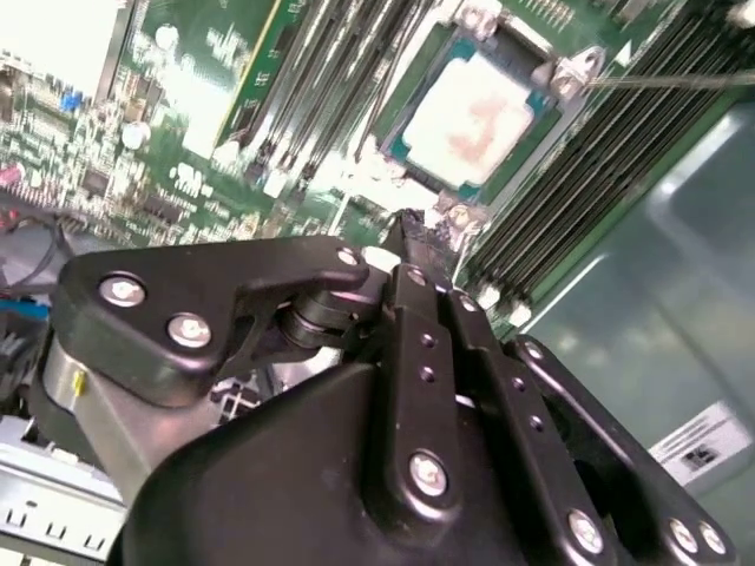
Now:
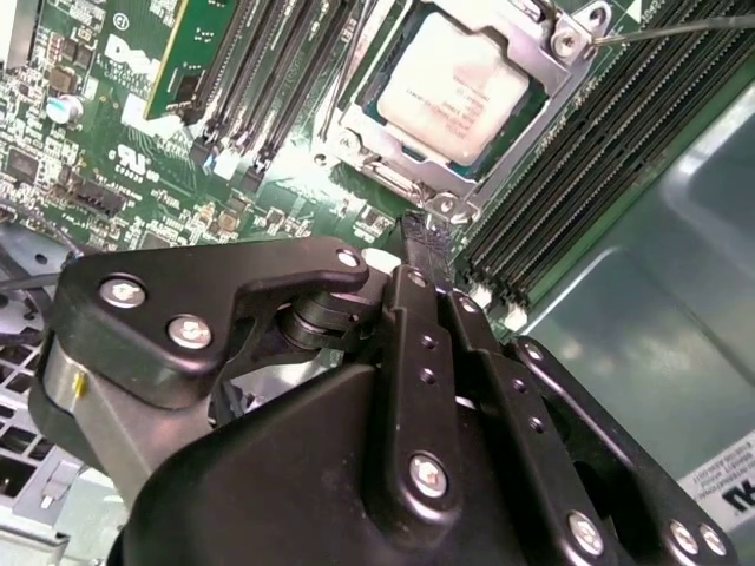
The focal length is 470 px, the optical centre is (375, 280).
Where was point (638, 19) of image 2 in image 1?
[626, 63]
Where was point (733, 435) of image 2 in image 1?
[695, 411]
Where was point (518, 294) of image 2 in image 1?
[522, 293]
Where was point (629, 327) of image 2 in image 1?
[616, 324]
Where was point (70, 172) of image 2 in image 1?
[135, 187]
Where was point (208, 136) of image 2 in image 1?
[260, 160]
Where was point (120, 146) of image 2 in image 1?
[180, 165]
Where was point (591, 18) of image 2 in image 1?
[587, 60]
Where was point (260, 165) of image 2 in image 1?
[302, 185]
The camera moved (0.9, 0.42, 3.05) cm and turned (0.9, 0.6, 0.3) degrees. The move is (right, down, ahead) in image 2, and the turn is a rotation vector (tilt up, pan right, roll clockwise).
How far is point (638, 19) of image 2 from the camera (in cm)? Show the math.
In image 1: (626, 63)
Lens distortion: small
Without the rotation = (626, 63) rotated by (-0.9, -0.6, -0.3) degrees = (617, 72)
Parallax in y = 72 - 19 = 53 px
Pixels from centre = 72 - 280 = -208 px
Depth = (focal length * move down - pixels from centre * move ahead) / parallax = (470 * 0.42 - (-208) * 3.05) / 53 = (197.4 - (-634.4)) / 53 = 831.8 / 53 = 15.7 cm
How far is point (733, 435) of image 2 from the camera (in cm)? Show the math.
In image 1: (695, 411)
Lens distortion: small
Without the rotation = (695, 411) rotated by (-0.9, -0.6, -0.3) degrees = (690, 416)
Parallax in x = 690 - 733 = -43 px
Pixels from centre = 690 - 375 = 315 px
Depth = (focal length * move right - pixels from centre * move ahead) / parallax = (470 * 0.9 - 315 * 3.05) / (-43) = (423 - 960.75) / (-43) = -537.75 / (-43) = 12.5 cm
